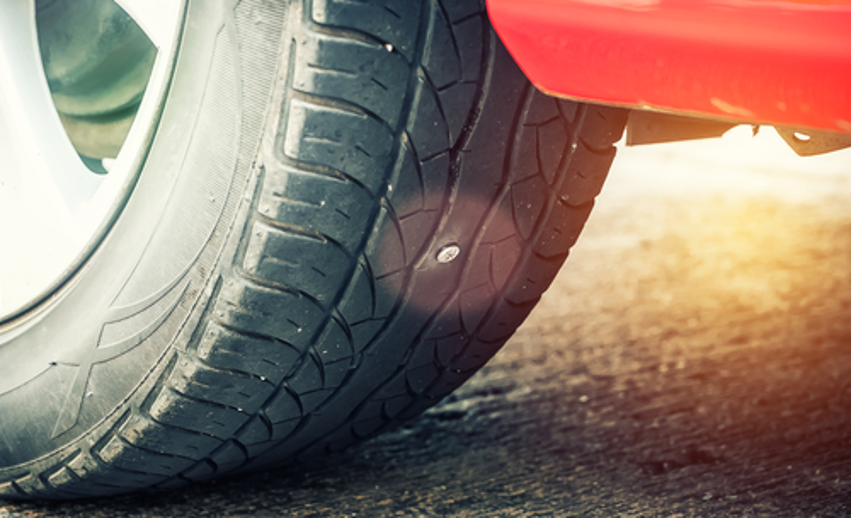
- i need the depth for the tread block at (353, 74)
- 453 mm
